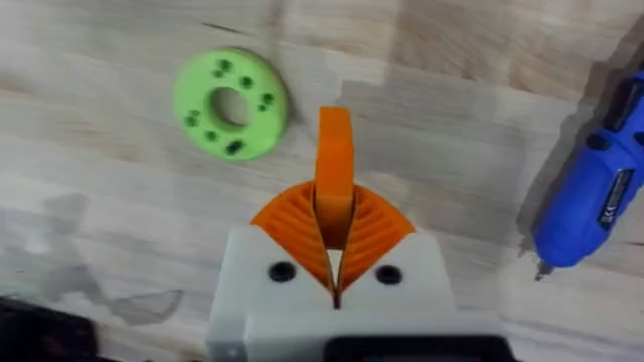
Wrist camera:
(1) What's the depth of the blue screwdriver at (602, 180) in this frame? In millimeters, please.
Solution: 257 millimeters
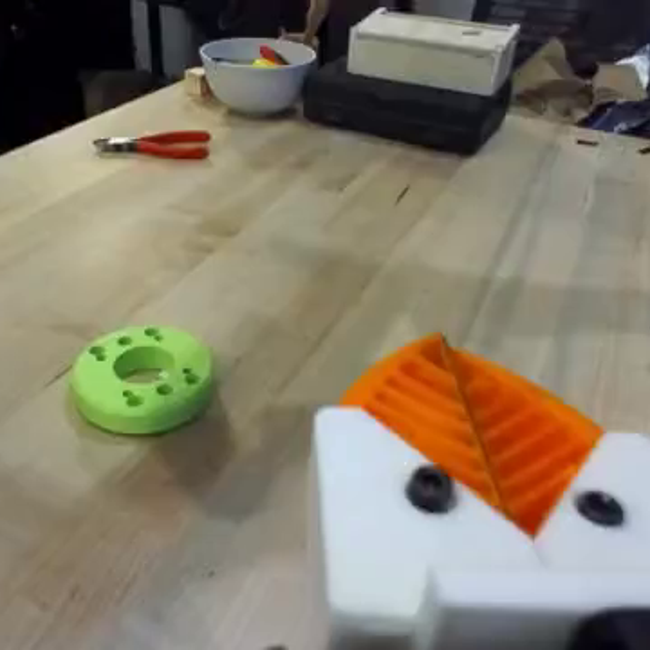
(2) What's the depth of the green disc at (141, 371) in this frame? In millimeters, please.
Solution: 432 millimeters
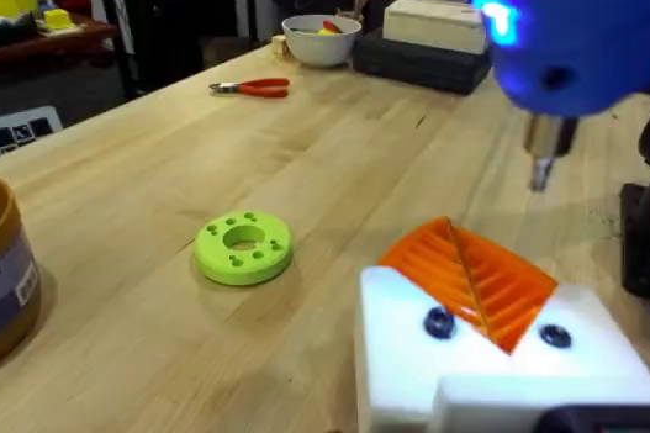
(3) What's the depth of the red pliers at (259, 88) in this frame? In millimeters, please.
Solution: 753 millimeters
